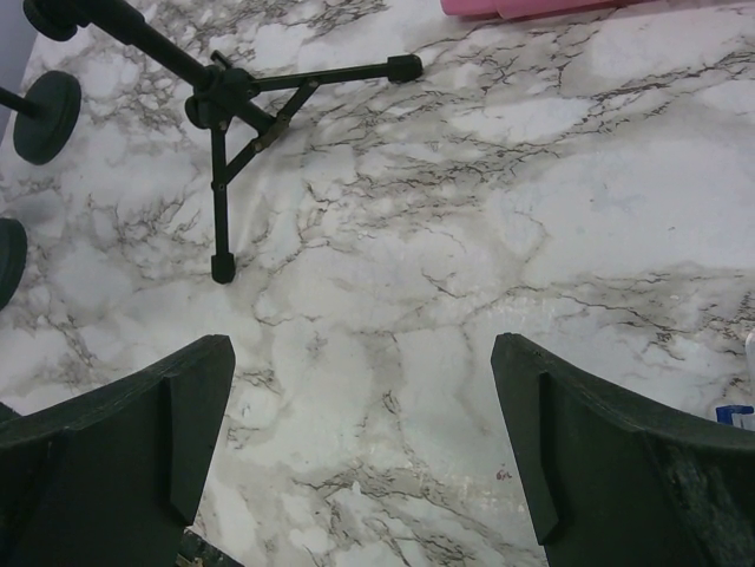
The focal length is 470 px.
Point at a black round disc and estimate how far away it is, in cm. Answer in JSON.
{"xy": [40, 135], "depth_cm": 50.0}
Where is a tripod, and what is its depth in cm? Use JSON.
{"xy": [227, 89], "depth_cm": 28.1}
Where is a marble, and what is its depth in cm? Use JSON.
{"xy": [551, 189], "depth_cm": 23.8}
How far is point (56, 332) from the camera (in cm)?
43.5
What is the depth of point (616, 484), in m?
0.073
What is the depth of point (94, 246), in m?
0.432
